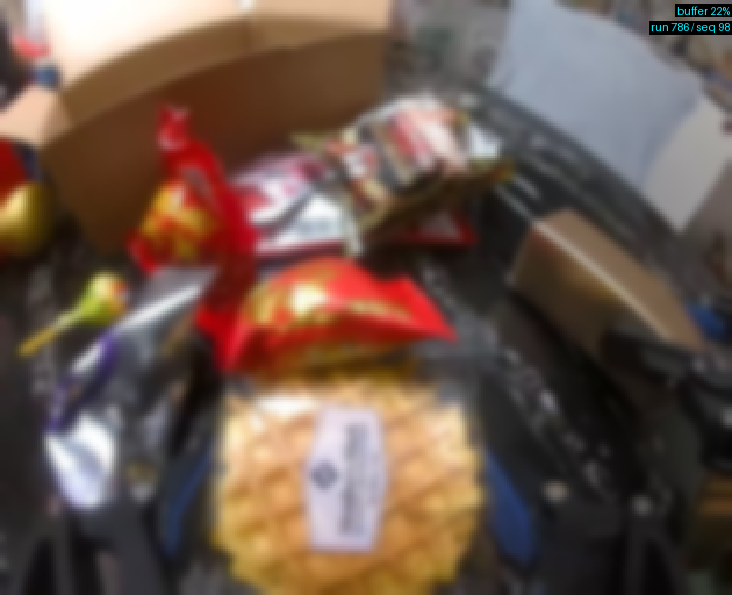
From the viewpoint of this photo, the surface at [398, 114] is 15.5 cm away.
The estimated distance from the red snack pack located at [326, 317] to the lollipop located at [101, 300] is 12.5 cm.
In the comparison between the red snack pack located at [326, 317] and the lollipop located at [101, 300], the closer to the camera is the red snack pack.
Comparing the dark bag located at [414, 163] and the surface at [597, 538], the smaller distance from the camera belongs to the surface at [597, 538].
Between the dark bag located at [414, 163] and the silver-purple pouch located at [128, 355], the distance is 13.9 cm.
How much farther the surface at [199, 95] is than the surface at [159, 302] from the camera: 3.9 cm.
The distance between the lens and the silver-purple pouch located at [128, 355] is 9.5 cm.
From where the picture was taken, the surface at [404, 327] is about 9.3 cm away.
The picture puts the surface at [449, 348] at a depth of 11.2 cm.
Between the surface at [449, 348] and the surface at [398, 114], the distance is 12.0 cm.
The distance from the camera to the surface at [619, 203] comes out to 24.7 cm.
